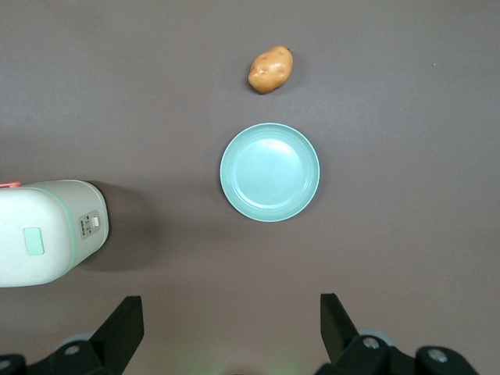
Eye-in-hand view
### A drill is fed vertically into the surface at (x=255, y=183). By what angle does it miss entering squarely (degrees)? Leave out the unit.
1

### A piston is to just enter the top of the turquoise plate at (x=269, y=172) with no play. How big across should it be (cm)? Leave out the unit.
18.4

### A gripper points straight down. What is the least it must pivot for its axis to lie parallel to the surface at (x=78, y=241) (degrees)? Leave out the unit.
3

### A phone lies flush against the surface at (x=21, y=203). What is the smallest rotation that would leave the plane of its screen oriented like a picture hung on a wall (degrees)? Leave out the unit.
73

